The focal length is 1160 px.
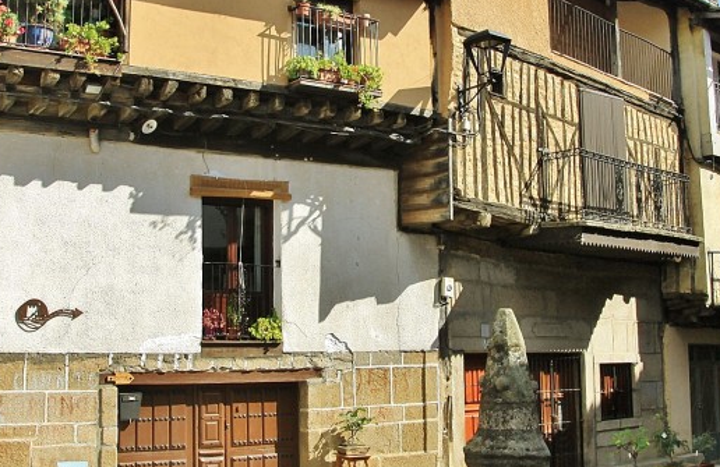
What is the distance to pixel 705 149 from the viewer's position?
22457 millimetres

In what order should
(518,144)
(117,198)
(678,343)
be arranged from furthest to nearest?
(678,343) → (518,144) → (117,198)

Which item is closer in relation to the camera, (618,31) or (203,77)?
(203,77)

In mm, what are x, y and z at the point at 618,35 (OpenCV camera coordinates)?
(4863, -3721, 21601)

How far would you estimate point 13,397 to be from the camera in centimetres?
1391

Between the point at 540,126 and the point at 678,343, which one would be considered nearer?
the point at 540,126

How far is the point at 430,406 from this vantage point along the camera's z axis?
1716 cm

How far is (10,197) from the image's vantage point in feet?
46.4

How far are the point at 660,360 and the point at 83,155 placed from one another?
1232 centimetres

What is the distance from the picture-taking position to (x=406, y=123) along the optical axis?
54.8ft

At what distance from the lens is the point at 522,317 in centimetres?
1885

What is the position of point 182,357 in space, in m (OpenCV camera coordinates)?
(-2.29, 1.60, 15.12)

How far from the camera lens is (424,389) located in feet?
56.2

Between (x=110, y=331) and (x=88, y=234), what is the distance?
1.23 meters

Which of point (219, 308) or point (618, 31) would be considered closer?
point (219, 308)

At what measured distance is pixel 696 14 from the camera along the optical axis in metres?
22.9

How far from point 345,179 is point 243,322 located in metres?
2.60

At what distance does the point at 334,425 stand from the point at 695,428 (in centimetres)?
971

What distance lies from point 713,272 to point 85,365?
1276 cm

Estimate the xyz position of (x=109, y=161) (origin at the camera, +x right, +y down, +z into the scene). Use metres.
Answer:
(-3.20, -0.93, 14.89)

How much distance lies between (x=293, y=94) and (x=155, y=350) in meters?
3.83

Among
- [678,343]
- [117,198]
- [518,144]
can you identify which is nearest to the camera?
[117,198]

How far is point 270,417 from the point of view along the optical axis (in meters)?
16.1
